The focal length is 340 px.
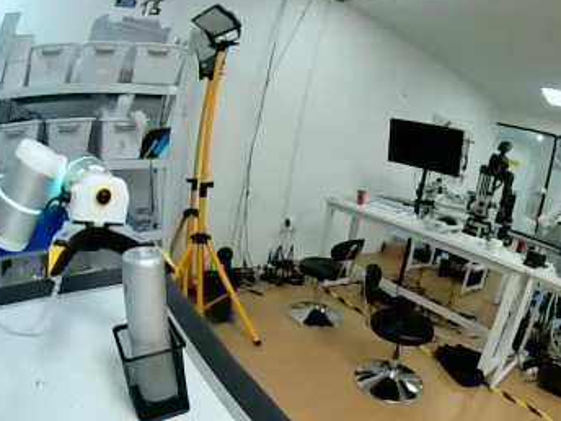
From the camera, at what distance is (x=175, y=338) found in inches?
14.46

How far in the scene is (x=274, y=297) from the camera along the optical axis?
2.544 m

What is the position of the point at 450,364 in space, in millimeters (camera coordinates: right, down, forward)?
(965, 882, 1659)

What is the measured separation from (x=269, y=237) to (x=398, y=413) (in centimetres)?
194.8

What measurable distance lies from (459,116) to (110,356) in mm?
5007

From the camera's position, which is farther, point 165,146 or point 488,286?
point 488,286

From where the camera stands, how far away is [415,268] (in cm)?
339.8

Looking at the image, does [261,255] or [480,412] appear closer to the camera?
[480,412]

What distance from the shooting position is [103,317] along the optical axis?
57.0 centimetres

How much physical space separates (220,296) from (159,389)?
1.712m

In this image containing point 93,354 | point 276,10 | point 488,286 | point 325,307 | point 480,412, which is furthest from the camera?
point 488,286

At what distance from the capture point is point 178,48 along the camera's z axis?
1.814 metres

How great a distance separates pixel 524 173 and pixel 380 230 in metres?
3.024

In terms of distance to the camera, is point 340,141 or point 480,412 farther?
point 340,141

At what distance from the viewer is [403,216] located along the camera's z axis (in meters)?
2.220

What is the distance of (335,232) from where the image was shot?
3.346 m

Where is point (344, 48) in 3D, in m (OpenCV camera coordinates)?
(0.515, -1.617, 3.098)

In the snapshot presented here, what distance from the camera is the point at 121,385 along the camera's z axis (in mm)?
398

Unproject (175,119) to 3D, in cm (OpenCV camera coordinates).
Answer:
(-71.1, -60.6, 215.0)

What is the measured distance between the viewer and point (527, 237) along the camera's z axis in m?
2.683

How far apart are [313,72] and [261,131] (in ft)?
2.465

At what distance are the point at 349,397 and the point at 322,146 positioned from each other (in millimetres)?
2284

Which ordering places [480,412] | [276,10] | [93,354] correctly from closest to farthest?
[93,354]
[480,412]
[276,10]
